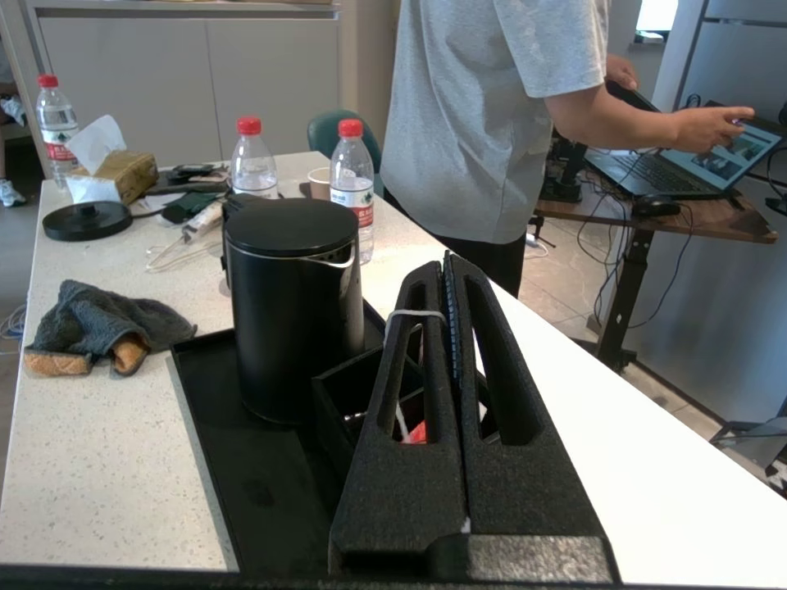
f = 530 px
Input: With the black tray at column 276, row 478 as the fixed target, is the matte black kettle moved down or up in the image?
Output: Down
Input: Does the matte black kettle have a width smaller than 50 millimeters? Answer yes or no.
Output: No
